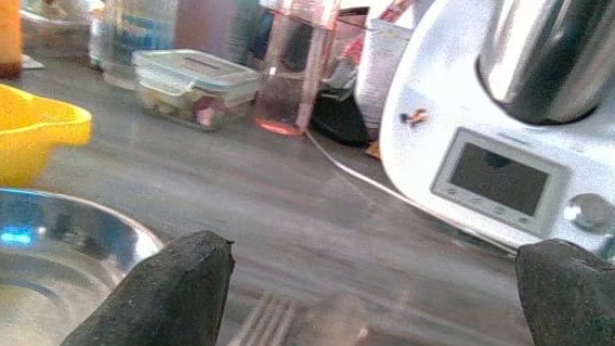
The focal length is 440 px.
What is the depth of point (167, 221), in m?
0.304
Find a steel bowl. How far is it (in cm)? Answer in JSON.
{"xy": [66, 250], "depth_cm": 22.8}
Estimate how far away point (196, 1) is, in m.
0.579
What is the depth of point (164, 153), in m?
0.408
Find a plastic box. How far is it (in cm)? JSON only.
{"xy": [196, 89], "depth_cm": 45.5}
